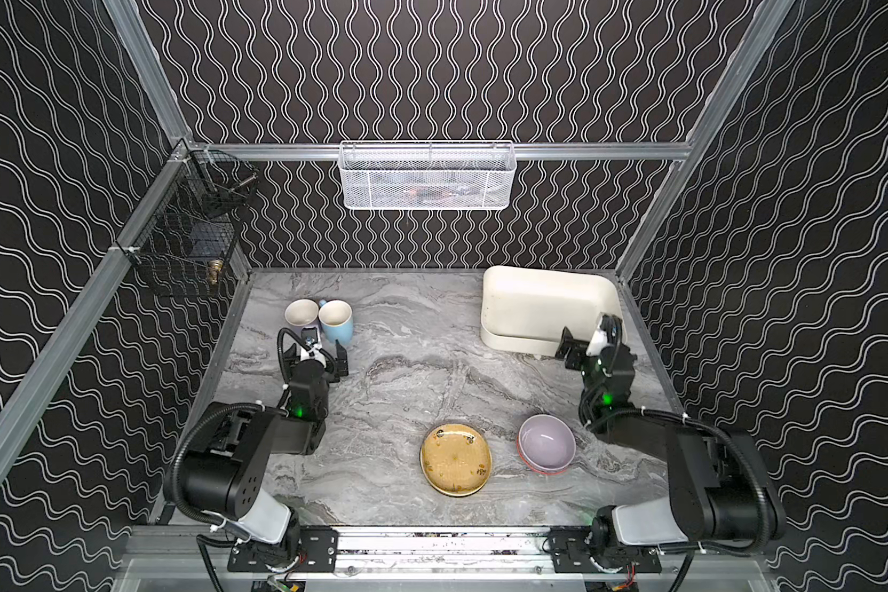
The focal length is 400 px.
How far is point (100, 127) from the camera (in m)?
0.70
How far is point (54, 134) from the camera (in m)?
0.60
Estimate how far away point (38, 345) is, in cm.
57.5
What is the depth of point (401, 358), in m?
1.03
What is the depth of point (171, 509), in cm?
81.4
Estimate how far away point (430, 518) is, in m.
0.80
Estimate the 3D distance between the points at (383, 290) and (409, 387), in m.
0.33
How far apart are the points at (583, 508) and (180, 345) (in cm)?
96.4
